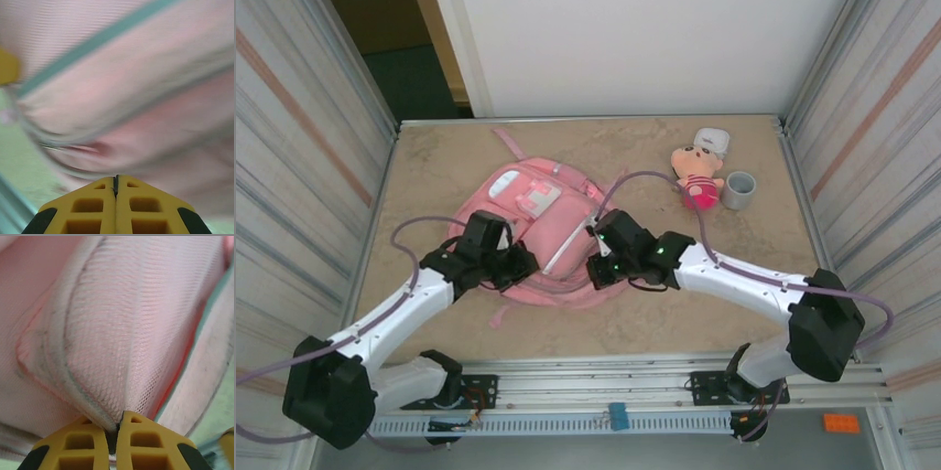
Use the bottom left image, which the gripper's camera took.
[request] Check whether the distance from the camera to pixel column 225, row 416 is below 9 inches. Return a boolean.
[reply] false
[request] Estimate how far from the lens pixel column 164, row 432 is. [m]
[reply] 0.070 metres
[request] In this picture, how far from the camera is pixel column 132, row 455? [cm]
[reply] 5.8 centimetres
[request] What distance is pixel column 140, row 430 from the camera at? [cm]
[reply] 7.2 centimetres
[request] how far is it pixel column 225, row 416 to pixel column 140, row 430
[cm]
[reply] 59.1 centimetres
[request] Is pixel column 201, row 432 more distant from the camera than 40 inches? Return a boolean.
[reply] false
